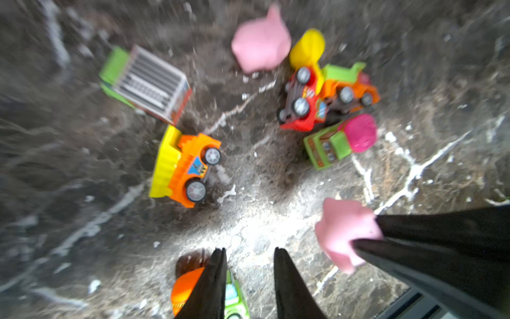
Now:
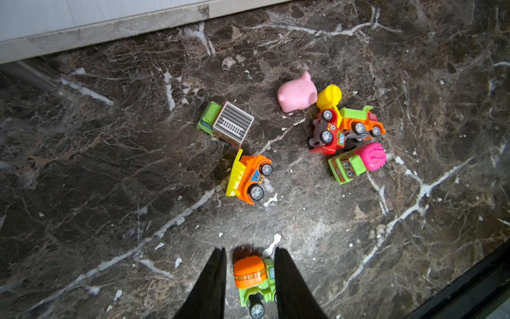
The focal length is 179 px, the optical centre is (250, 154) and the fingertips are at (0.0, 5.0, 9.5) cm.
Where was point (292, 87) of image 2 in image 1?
[253, 32]
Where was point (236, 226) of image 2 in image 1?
[178, 232]
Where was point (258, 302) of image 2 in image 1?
out of view
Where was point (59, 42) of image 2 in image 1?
out of view
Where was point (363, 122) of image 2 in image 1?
[352, 85]
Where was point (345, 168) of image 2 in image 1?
[325, 149]
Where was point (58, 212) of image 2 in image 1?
out of view
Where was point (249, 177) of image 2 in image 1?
[186, 168]
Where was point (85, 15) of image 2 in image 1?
out of view
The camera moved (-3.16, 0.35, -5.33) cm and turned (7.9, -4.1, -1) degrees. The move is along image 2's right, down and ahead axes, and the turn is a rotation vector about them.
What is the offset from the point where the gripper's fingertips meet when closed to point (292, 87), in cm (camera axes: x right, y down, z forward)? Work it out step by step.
In image 1: (253, 32)
Lens distortion: small
With the camera's turn undone = (253, 32) rotated by (-7.9, 4.1, 1) degrees = (267, 65)
Parallax in x = 267 − 292 = -25 px
Pixels from centre = 267 − 250 = 17 px
Depth = (focal length × move right − pixels from centre × move ahead) ÷ parallax = (179 × (-3.16) − 17 × (-5.33)) ÷ (-25) = (-565.64 − (-90.61)) ÷ (-25) = -475.03 ÷ (-25) = 19.0 cm
Right of the camera ≈ 4.4 cm
Down from the camera ≈ -6.7 cm
From the fingertips = (right, down, depth) − fingertips = (4.4, -6.7, 19.0) − (0.0, 5.0, 9.5) = (4.4, -11.7, 9.5) cm
Between the fingers? no
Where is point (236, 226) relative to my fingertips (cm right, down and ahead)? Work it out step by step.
In image 1: (178, 232)
Lens distortion: small
With the camera's turn undone = (178, 232) rotated by (-7.9, 4.1, 1) degrees = (186, 260)
Parallax in x = 186 − 236 = -50 px
Pixels from centre = 186 − 250 = -64 px
Depth = (focal length × move right − pixels from centre × move ahead) ÷ parallax = (179 × (-3.16) − (-64) × (-5.33)) ÷ (-50) = (-565.64 − 341.12) ÷ (-50) = -906.76 ÷ (-50) = 18.1 cm
Right of the camera ≈ -1.4 cm
Down from the camera ≈ 6.8 cm
From the fingertips = (right, down, depth) − fingertips = (-1.4, 6.8, 18.1) − (0.0, 5.0, 9.5) = (-1.4, 1.8, 8.6) cm
Between the fingers? no
